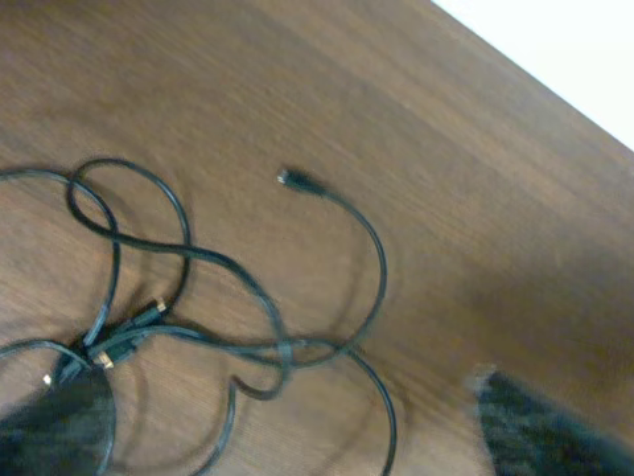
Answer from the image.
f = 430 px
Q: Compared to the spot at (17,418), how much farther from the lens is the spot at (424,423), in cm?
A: roughly 33.2 centimetres
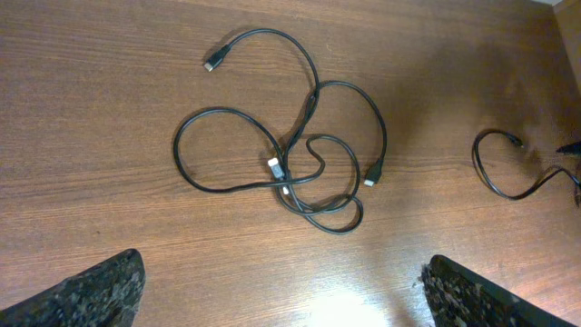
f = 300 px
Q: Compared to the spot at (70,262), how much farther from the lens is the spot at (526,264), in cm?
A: roughly 23.0 centimetres
